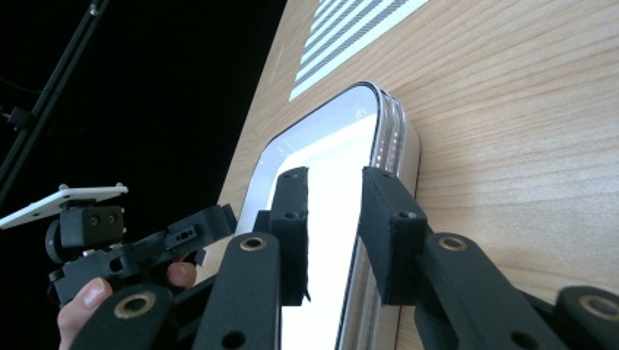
distance from camera to the spot at pixel column 340, row 44?
278 mm
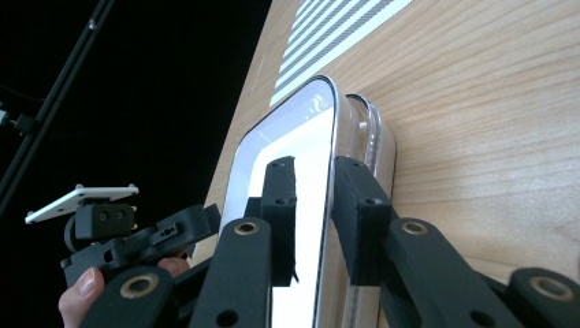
distance from camera to the spot at pixel column 188, row 231?
221 mm
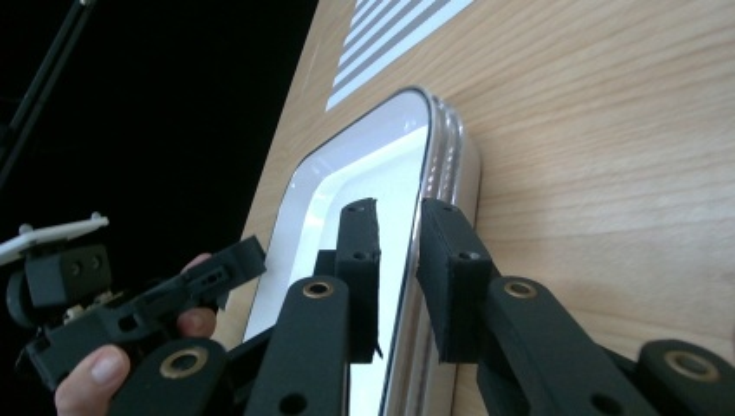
distance from camera to the spot at pixel column 626, row 344?
87 mm
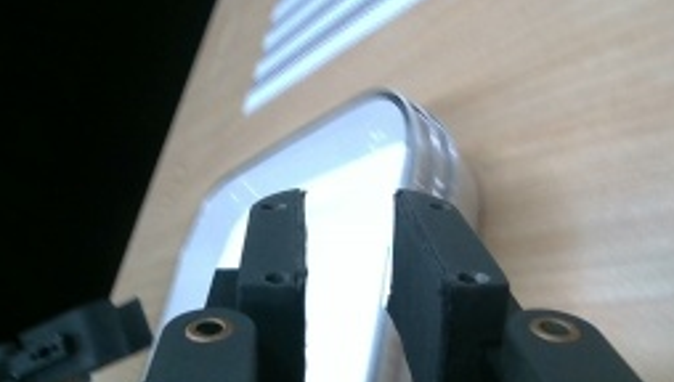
distance from camera to the spot at pixel column 226, row 120?
384 mm
